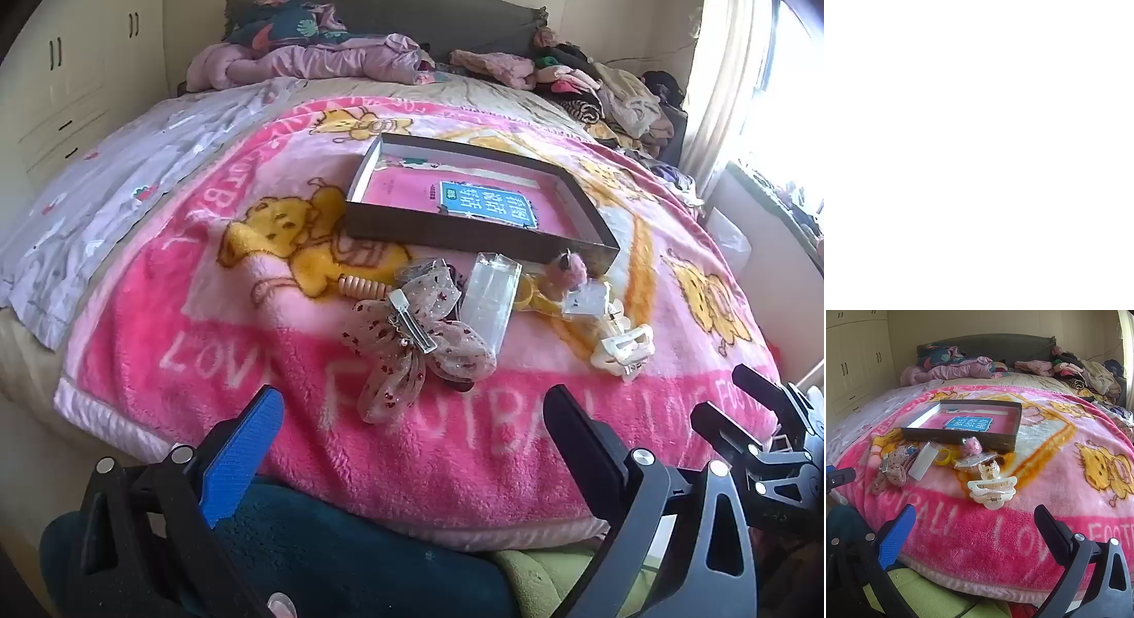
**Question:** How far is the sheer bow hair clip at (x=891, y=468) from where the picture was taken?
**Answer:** 23.4 cm

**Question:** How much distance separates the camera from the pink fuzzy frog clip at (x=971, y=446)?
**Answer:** 26.0 cm

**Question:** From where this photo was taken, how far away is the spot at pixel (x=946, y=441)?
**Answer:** 33.2 cm

